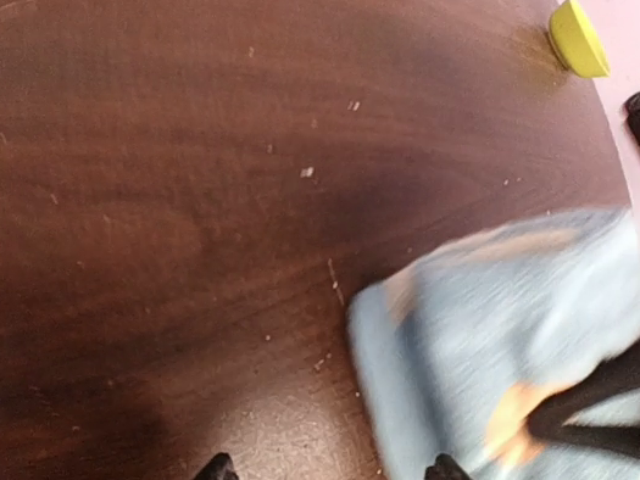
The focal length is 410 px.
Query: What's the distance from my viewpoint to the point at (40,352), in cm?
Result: 9.3 centimetres
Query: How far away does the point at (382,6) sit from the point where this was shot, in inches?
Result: 8.5 inches
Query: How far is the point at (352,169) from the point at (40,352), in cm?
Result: 13.6 centimetres
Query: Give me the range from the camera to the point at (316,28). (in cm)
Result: 18.0 centimetres
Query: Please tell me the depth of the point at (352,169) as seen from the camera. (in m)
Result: 0.173 metres
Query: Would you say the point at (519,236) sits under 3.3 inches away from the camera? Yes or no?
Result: No
